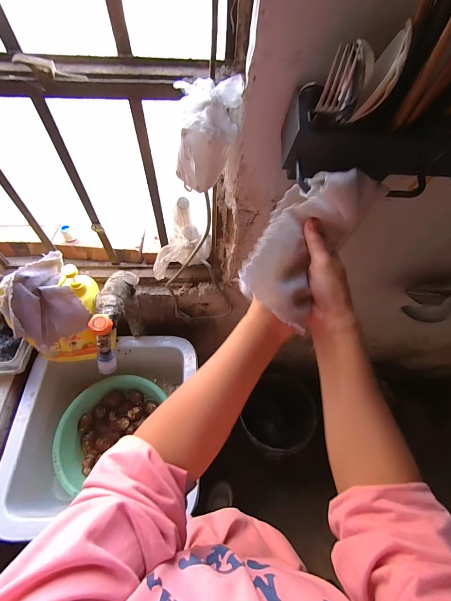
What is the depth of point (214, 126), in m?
0.360
